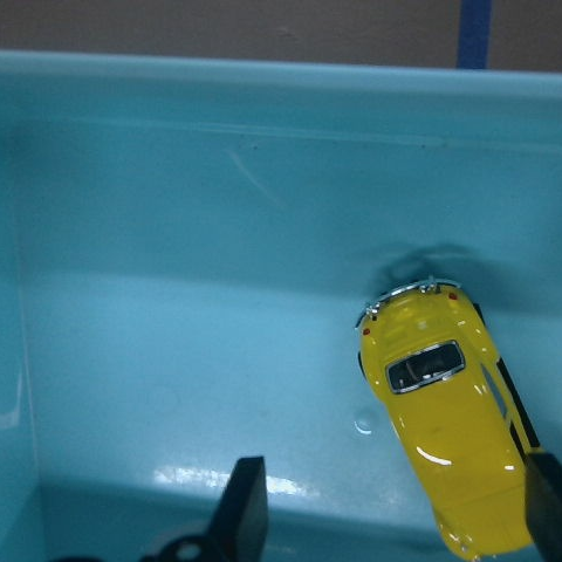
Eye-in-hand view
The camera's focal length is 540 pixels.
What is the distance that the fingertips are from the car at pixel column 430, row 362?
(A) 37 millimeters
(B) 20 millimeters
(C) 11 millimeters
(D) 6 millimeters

A

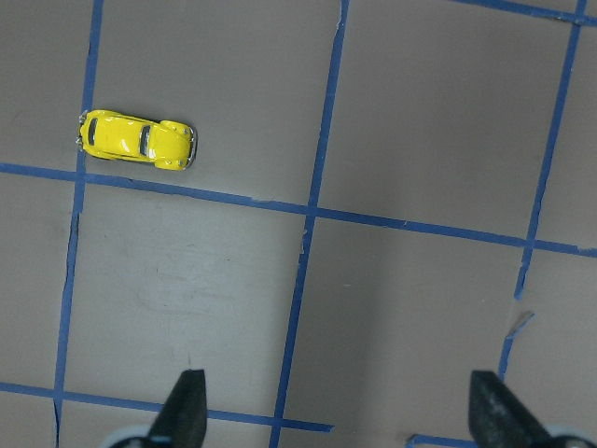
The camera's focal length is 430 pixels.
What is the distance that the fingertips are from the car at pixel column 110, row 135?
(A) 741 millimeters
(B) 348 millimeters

B

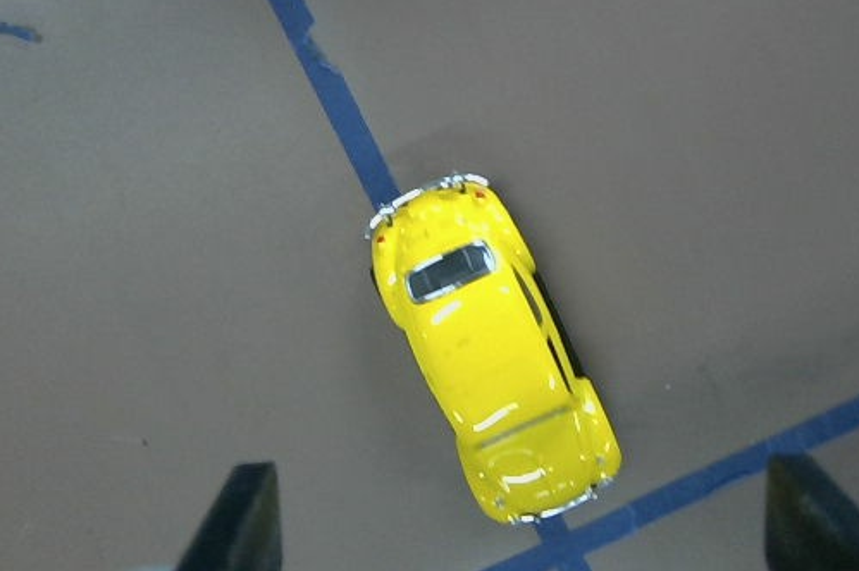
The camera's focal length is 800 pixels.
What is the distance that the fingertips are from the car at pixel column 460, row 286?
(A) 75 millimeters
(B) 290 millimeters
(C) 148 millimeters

A

